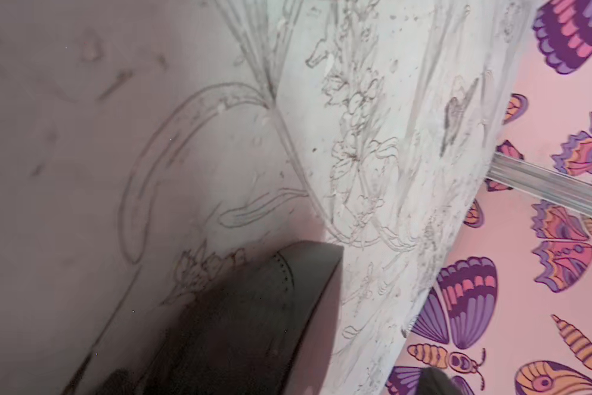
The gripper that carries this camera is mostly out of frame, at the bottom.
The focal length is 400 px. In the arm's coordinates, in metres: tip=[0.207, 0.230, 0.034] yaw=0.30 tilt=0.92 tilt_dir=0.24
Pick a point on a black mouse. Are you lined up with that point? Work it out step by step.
Black mouse: pixel (239, 372)
Spot straight below the gripper: (188, 323)
Error right in the picture ≈ -0.007 m, after correcting for the viewing angle (in raw pixels, the point is right of the landing spot)
Error up in the picture ≈ 0.009 m, after correcting for the viewing angle (in raw pixels, the point is below the landing spot)
Picture right, in the arm's axes = (cos(yaw), sin(yaw)) = (cos(0.30), sin(0.30)) = (0.955, 0.296)
Picture up, in the arm's axes = (-sin(yaw), cos(yaw)) = (-0.296, 0.955)
Move = error right * picture right + error up * picture up = -0.007 * (0.955, 0.296) + 0.009 * (-0.296, 0.955) = (-0.009, 0.007) m
New position = tip + move = (0.207, 0.230) + (-0.009, 0.007) = (0.198, 0.237) m
Length of the move = sqrt((-0.009)^2 + 0.007^2) = 0.011 m
Lined up (within 0.02 m)? 0.011 < 0.02, so yes
